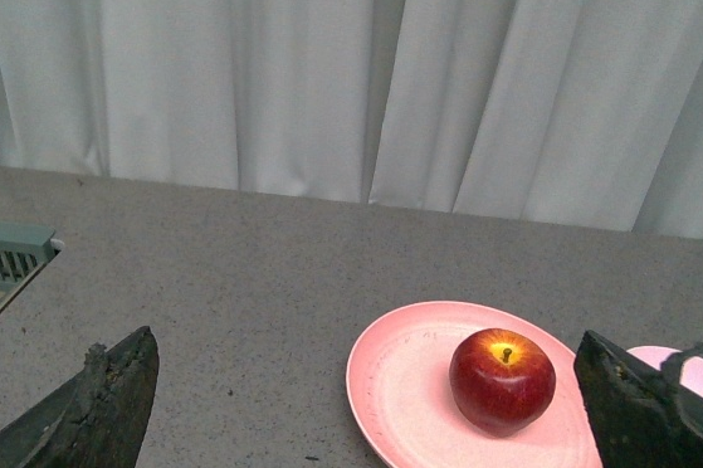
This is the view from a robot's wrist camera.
Which way does the apple need to move, left or right, to be horizontally centred in the photo?
=> Left.
Would the gripper's fingertips stop short of the apple on a forward move of 340 mm? True or false?
=> False.
